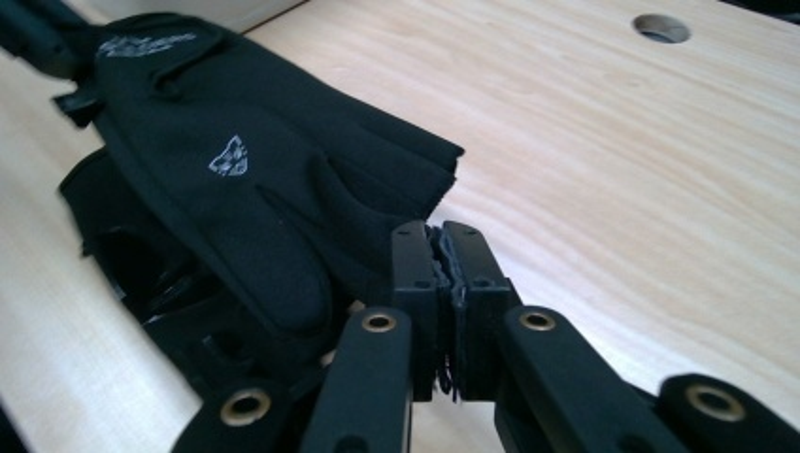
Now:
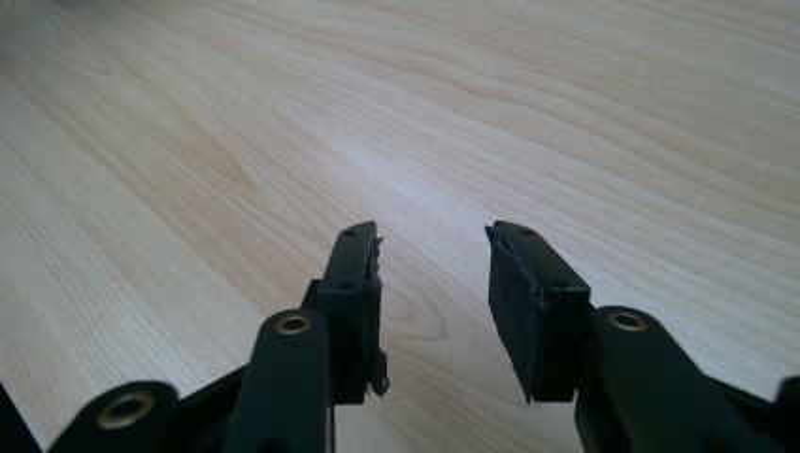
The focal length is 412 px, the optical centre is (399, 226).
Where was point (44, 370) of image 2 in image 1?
[64, 425]
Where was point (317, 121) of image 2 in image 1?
hidden
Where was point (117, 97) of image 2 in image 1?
hidden
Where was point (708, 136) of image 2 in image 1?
[623, 253]
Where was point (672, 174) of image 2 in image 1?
[595, 283]
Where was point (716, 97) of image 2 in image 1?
[631, 220]
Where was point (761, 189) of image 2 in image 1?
[657, 301]
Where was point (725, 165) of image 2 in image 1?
[634, 278]
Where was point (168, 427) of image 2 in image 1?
on the gripper
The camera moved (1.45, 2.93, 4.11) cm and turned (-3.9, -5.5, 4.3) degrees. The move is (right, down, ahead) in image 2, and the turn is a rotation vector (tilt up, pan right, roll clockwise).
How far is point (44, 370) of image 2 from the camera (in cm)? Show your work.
Same point in image 1: (64, 425)
Lens distortion: small
Without the rotation = (64, 425) rotated by (3.9, 5.5, -4.3) degrees = (147, 400)
Shift in x = 147 - 44 = 103 px
Pixels from centre = 147 - 399 = -252 px
Depth = (focal length * move right - pixels from centre * move ahead) / shift = (412 * 1.45 - (-252) * 4.11) / 103 = (597.4 - (-1035.72)) / 103 = 1633.12 / 103 = 15.9 cm
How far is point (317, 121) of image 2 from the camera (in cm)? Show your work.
Same point in image 1: hidden, so can't triangulate
Estimated depth ≈ 21.1 cm
